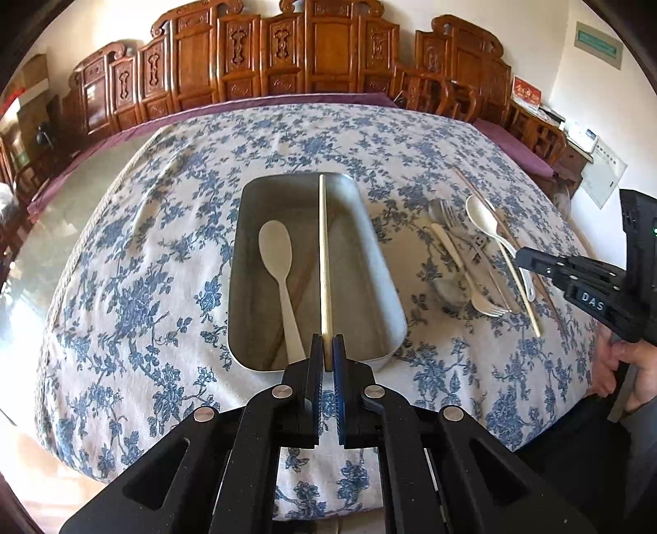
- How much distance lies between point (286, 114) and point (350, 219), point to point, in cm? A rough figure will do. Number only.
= 42
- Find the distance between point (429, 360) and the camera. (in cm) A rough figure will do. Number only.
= 21
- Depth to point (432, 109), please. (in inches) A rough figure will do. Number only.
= 30
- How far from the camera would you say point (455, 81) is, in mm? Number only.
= 663
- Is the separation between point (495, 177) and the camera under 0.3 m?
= No
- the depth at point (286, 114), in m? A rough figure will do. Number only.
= 0.52
